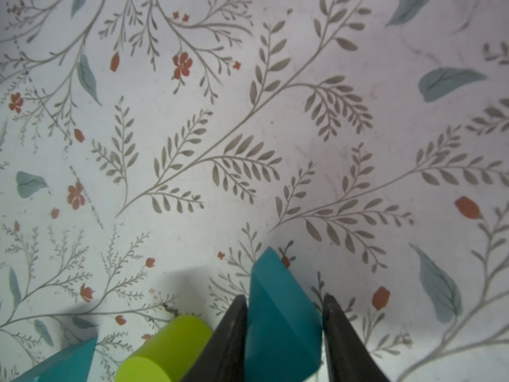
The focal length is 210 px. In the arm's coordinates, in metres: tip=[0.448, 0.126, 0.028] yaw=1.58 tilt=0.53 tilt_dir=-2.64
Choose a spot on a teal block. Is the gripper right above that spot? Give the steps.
Teal block: pixel (66, 366)
Going straight down, the gripper lands at: (292, 296)
Gap right in the image ≈ -0.140 m
Gap up in the image ≈ -0.054 m
Image right, in the arm's axes = (cos(yaw), sin(yaw)) = (cos(1.58), sin(1.58)) = (-0.009, 1.000)
Image up, in the arm's axes = (-sin(yaw), cos(yaw)) = (-1.000, -0.009)
Move = gap right · image right + gap up · image up = -0.140 · (-0.009, 1.000) + (-0.054) · (-1.000, -0.009) = (0.055, -0.140) m
Target = tip + move = (0.448, 0.126) + (0.055, -0.140) = (0.503, -0.014) m
Length of the move = √(0.055² + (-0.140)²) = 0.150 m
Lined up (within 0.02 m)? 0.150 ≥ 0.02, so no
